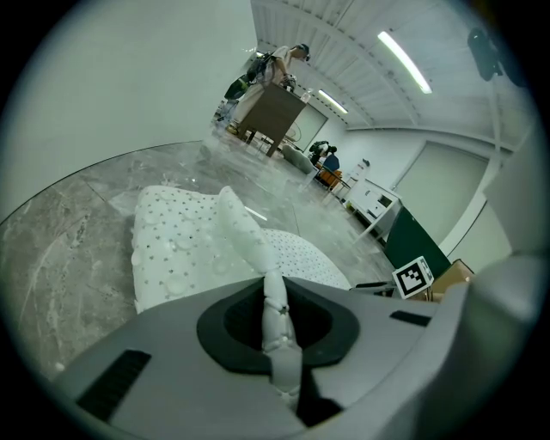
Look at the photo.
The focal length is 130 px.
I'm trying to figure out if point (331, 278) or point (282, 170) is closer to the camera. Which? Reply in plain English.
Comparing how far point (331, 278) and point (282, 170) are from the camera, the nearer is point (331, 278).
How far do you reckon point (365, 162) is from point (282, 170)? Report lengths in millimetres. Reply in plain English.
In the real scene, point (365, 162) and point (282, 170) are separated by 3252 mm, point to point.
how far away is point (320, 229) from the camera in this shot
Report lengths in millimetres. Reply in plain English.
The distance between the lens and point (320, 229) is 536 mm.
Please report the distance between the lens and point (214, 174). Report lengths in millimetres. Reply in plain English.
The camera is separated from point (214, 174) by 376 mm.
